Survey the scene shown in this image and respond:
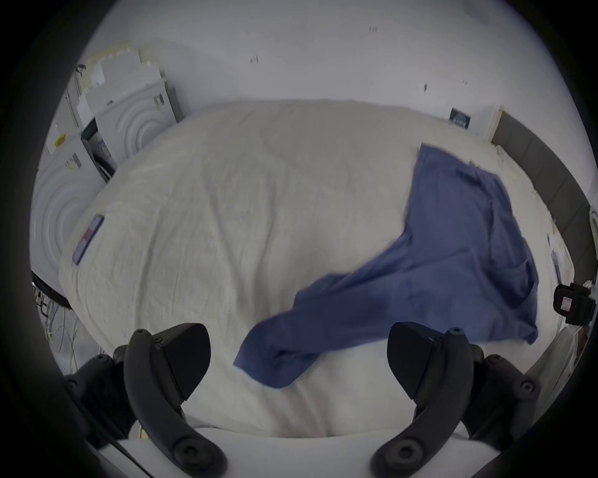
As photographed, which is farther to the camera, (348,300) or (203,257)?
(203,257)

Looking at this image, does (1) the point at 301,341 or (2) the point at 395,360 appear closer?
(2) the point at 395,360

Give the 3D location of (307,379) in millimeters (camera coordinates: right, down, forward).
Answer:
(8, 137, 138)

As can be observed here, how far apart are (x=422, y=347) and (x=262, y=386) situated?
15.6 cm

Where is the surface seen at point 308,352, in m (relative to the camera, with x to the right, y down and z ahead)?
(0.009, 0.108, 0.147)

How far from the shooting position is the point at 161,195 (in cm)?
30.3

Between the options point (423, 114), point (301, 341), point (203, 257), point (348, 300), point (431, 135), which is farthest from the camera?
point (423, 114)

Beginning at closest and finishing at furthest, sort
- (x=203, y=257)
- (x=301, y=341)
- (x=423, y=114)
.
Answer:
(x=301, y=341)
(x=203, y=257)
(x=423, y=114)

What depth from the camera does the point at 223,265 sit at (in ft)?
0.689

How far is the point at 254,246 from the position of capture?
0.225 meters

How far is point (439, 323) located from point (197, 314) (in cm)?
28.7

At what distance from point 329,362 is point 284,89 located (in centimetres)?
118.3

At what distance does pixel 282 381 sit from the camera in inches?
5.23

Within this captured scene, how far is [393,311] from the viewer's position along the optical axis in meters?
0.163

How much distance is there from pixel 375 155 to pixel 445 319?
34.2 centimetres

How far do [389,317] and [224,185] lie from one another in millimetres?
330

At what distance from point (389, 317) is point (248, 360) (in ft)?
0.489

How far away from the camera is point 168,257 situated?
0.717ft

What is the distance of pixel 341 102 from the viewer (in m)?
0.677

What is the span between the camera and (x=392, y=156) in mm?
340

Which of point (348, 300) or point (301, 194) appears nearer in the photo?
point (348, 300)

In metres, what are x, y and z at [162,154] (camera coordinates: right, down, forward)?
(-0.462, -0.288, 0.432)

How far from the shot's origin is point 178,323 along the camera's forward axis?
168 millimetres
